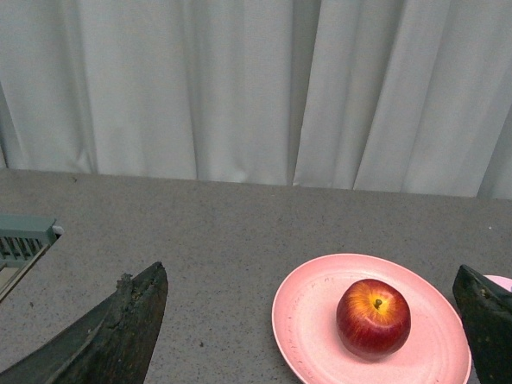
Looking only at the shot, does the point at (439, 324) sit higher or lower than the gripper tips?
Lower.
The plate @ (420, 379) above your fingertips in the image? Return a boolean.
False.
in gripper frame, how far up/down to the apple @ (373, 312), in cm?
Down: 19.7 centimeters.
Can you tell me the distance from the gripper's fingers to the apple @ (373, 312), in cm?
About 27.6 centimeters.
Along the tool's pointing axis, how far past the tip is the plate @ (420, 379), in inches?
About 5.8 inches.
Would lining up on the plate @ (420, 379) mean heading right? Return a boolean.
True
